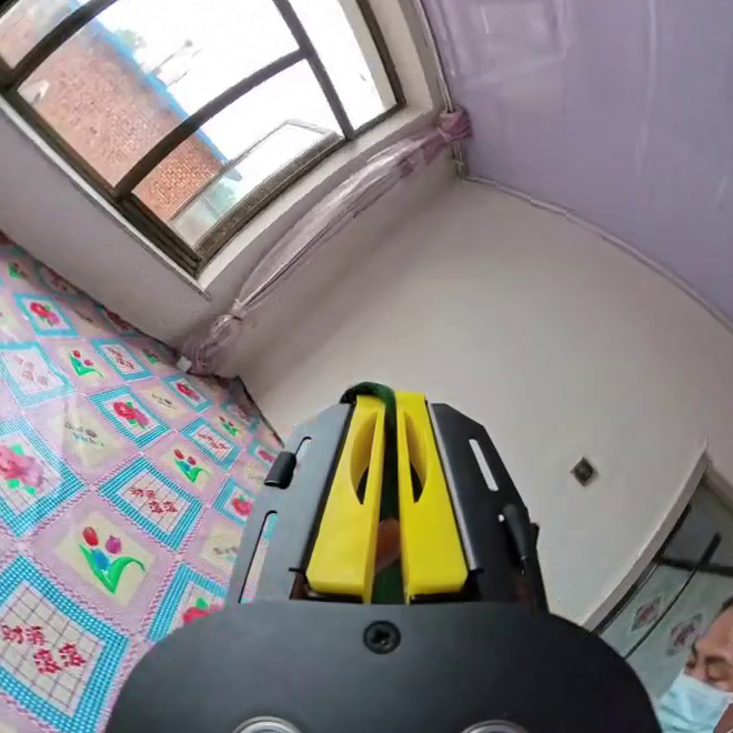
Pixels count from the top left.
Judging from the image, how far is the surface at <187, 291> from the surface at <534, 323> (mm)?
About 2001mm
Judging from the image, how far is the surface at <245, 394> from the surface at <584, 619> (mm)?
About 2479mm
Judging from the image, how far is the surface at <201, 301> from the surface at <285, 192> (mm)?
About 825mm
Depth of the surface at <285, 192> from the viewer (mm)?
About 1751mm
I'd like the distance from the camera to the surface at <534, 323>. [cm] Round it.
About 168cm
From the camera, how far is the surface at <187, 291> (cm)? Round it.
About 156cm
